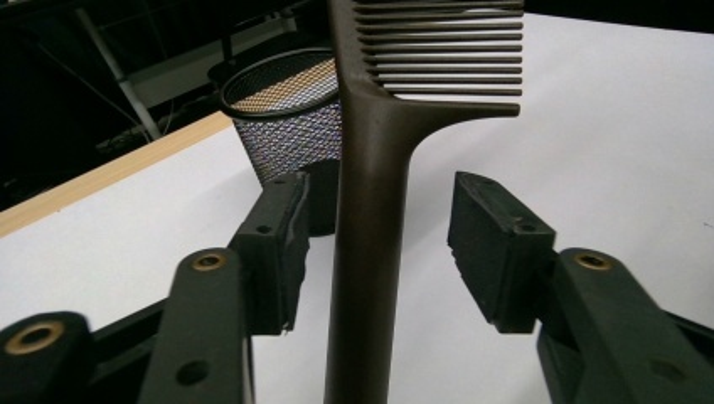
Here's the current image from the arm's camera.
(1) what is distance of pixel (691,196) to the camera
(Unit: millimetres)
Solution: 228 millimetres
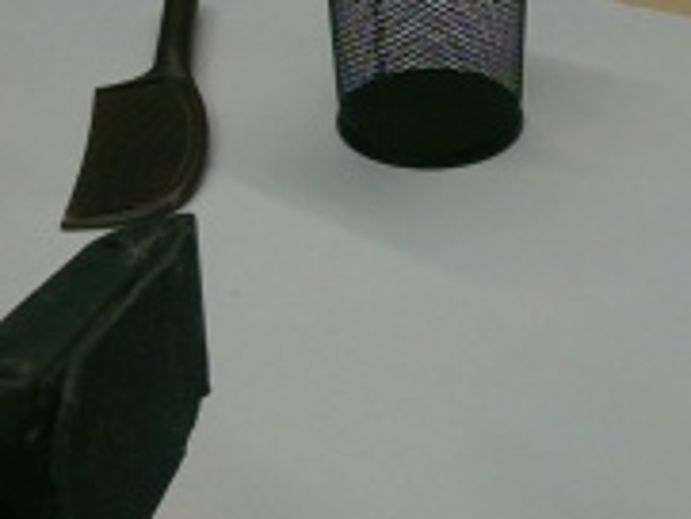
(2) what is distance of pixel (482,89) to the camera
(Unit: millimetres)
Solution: 323 millimetres
